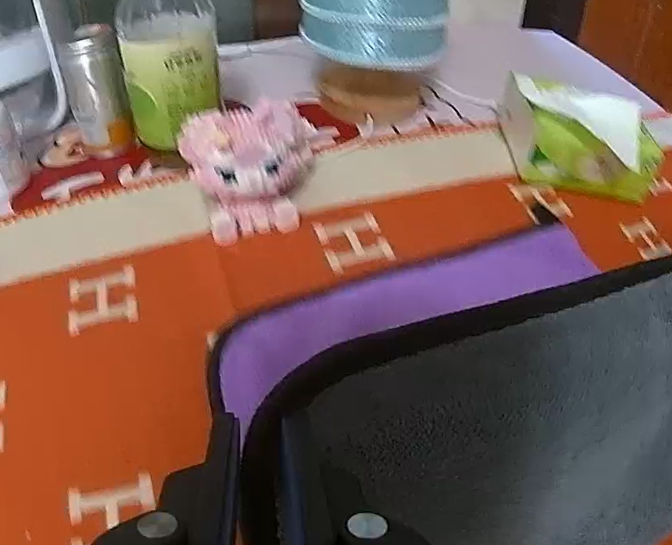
Camera distance of the tablecloth at [24, 402]? (Unit: meters) Just the number.
0.241
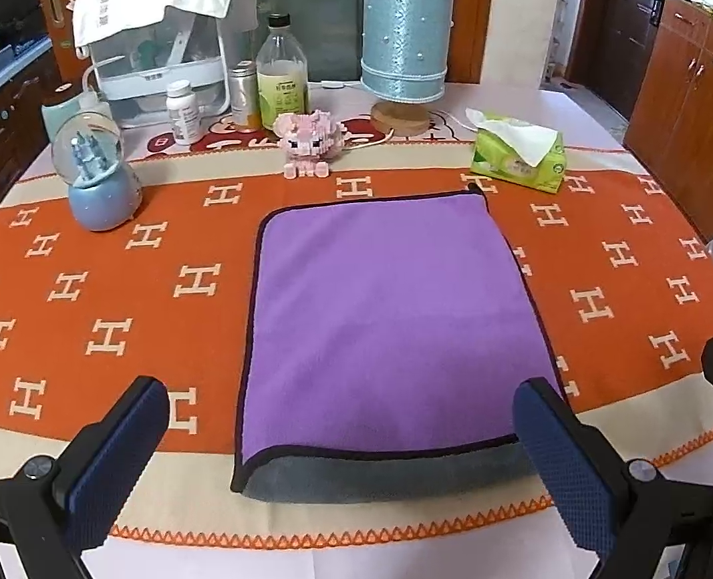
Camera distance of the orange runner at [85, 293]? (Unit: meters) Just the number.
0.398
